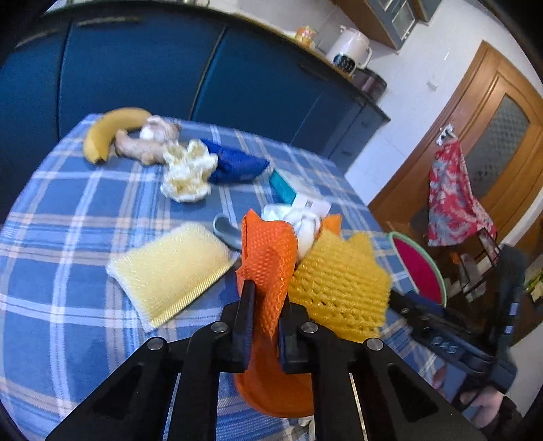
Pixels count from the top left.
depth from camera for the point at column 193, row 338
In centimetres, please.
That's 6.9 centimetres.
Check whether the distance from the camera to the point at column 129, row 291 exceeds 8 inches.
no
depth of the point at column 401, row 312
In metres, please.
Around 0.150 metres.
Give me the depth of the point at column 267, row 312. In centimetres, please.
The depth is 9.4 centimetres.
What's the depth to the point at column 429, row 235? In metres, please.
I'd estimate 0.900 metres.
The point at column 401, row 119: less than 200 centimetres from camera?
yes
